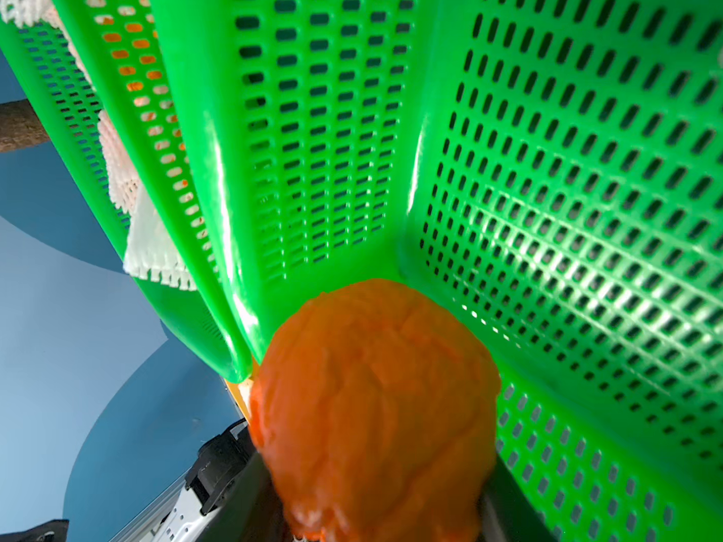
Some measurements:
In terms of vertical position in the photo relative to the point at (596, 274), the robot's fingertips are further down.
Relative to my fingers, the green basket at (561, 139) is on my right.
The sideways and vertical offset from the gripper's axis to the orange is 0.1 centimeters right and 2.9 centimeters up.
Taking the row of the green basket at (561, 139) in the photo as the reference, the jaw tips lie below it.
